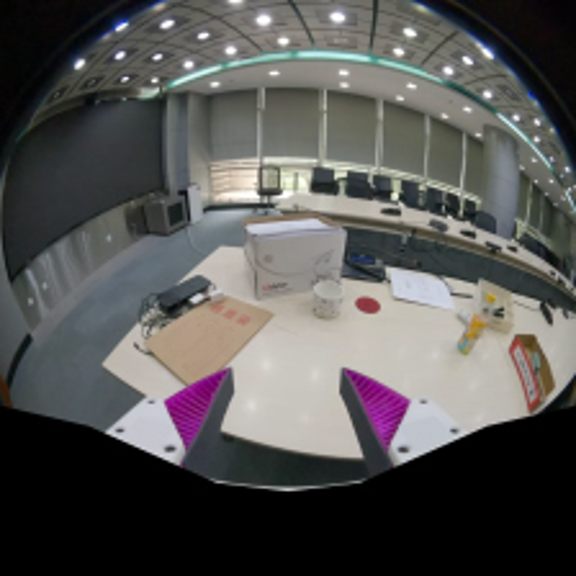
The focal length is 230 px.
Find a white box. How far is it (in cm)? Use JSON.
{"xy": [294, 253], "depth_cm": 69.2}
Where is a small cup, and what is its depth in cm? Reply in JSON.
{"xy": [327, 299], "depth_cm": 63.4}
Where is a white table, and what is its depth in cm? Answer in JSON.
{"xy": [297, 369], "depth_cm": 51.9}
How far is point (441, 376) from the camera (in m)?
0.466
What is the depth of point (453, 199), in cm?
450.5
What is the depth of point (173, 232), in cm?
357.6
